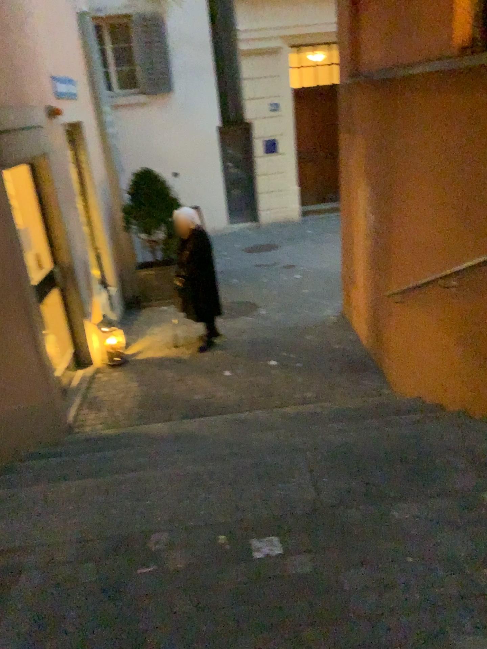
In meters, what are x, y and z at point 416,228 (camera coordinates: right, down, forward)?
(1.14, -0.59, 3.52)

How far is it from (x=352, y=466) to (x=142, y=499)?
0.88 metres

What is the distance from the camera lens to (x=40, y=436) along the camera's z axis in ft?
12.4

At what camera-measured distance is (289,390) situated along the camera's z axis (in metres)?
4.70

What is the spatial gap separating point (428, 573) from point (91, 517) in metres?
1.25

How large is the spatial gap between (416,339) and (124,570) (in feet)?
8.56

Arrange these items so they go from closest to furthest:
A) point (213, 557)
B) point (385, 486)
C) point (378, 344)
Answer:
1. point (213, 557)
2. point (385, 486)
3. point (378, 344)

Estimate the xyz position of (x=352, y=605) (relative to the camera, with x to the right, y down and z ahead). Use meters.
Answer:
(0.33, 0.86, 1.60)

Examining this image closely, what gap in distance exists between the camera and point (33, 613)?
170cm

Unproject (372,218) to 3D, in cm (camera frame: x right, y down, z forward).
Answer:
(110, -84, 452)

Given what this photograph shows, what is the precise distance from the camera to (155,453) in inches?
107

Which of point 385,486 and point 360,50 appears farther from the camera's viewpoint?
point 360,50

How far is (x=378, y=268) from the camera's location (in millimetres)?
4496

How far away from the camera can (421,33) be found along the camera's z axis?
11.2ft

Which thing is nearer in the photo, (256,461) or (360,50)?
(256,461)

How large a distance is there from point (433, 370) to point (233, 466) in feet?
5.68

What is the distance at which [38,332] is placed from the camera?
3977 millimetres

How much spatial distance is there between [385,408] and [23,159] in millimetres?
3157

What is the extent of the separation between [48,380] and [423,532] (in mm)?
2969

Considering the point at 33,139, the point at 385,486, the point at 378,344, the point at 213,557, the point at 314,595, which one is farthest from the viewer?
the point at 378,344

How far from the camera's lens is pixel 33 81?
4555mm

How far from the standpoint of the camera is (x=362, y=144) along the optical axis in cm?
466

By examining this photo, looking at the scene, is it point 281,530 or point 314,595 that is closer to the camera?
point 314,595
